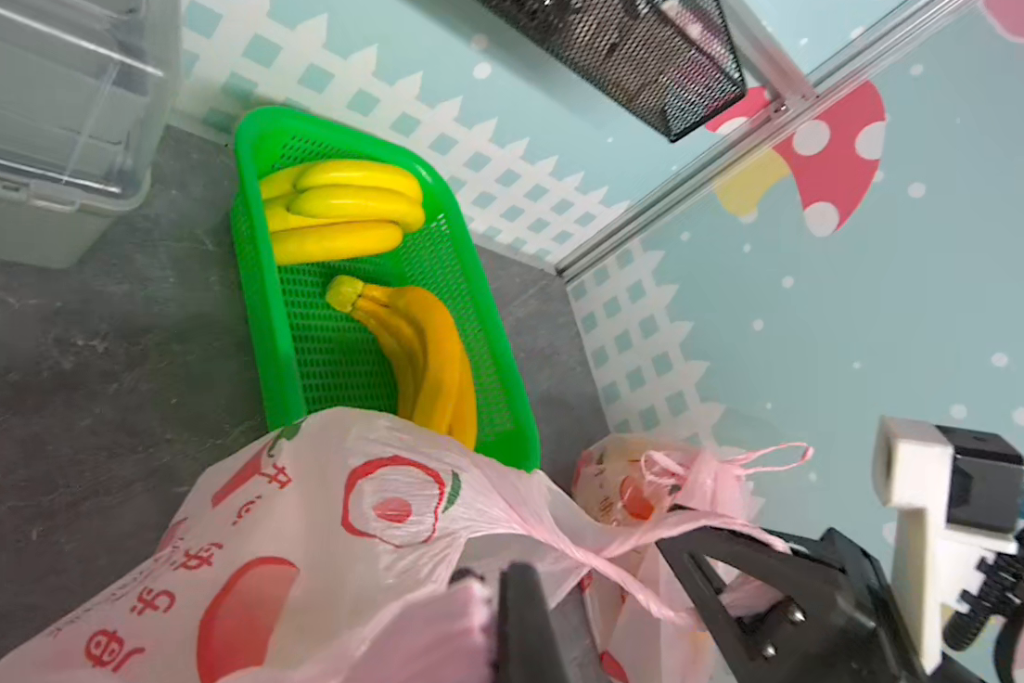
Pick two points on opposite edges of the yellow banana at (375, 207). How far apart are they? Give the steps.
Physical size: about 13.2 cm
Endpoints: (295, 196), (424, 214)
Apparent size = sqrt((424 - 295)^2 + (214 - 196)^2) = 130 px
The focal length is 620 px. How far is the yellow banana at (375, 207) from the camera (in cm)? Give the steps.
Depth = focal length * physical size / apparent size = 620 * 13.2 / 130 = 63.0 cm
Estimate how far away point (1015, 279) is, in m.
0.659
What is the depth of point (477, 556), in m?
0.323
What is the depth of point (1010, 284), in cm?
66.2
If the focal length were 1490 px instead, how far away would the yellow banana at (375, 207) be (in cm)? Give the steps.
Depth = focal length * physical size / apparent size = 1490 * 13.2 / 130 = 151.3 cm
